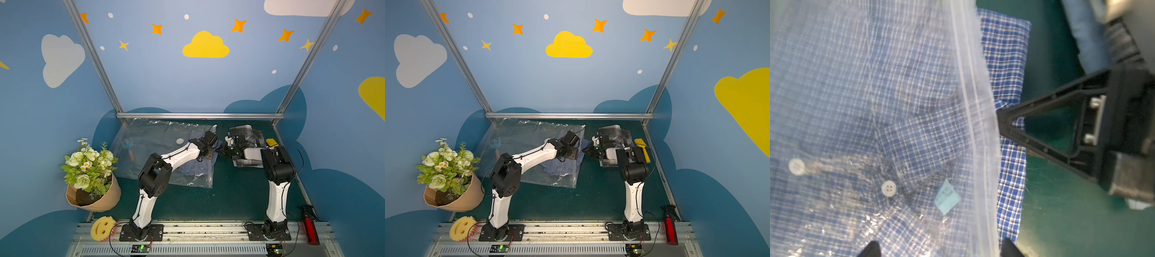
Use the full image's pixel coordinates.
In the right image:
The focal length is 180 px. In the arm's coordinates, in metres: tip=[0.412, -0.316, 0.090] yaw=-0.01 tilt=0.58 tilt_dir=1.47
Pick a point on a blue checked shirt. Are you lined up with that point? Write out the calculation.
Blue checked shirt: at (1003, 41)
Spot straight below the gripper: (936, 199)
Offset right in the image ~ 0.065 m
Offset up in the image ~ 0.141 m
Image right, in the arm's axes = (cos(yaw), sin(yaw)) = (cos(-0.01), sin(-0.01)) = (1.000, -0.010)
Image up, in the arm's axes = (-sin(yaw), cos(yaw)) = (0.010, 1.000)
Move = offset right * image right + offset up * image up = 0.065 * (1.000, -0.010) + 0.141 * (0.010, 1.000) = (0.066, 0.140) m
Target = tip + move = (0.412, -0.316) + (0.066, 0.140) = (0.478, -0.176) m
Length of the move = sqrt(0.066**2 + 0.140**2) = 0.155 m
Lined up (within 0.02 m)? 0.155 >= 0.02, so no
